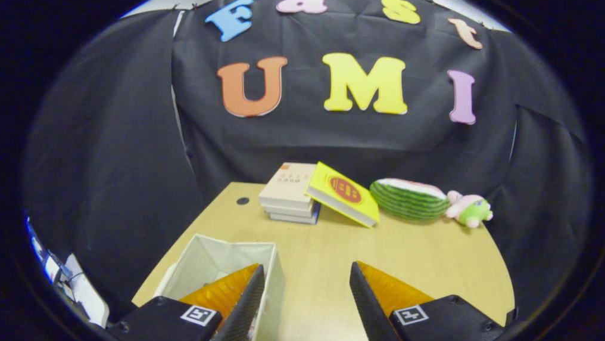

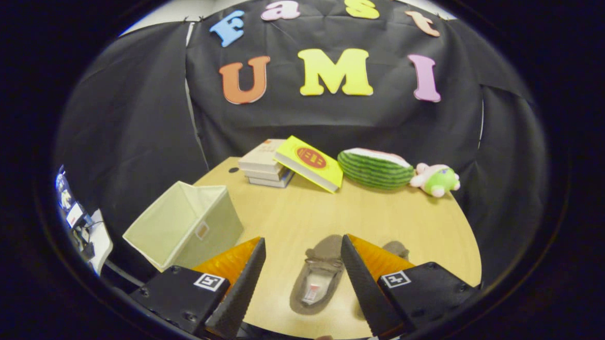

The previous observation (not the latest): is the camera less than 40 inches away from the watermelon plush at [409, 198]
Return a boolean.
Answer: True
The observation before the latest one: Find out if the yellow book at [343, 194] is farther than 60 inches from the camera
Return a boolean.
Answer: False
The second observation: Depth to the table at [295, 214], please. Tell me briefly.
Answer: 20.2 inches or so.
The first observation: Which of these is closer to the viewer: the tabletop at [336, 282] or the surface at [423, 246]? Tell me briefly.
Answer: It looks like the tabletop at [336, 282] is nearer.
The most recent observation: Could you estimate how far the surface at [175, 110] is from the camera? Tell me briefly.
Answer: The camera is 32.2 inches from the surface at [175, 110].
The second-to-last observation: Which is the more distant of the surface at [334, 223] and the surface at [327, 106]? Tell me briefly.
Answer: That's the surface at [327, 106].
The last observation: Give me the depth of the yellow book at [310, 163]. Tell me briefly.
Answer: Approximately 24.4 inches.
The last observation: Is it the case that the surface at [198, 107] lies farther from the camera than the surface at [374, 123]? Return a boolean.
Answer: True
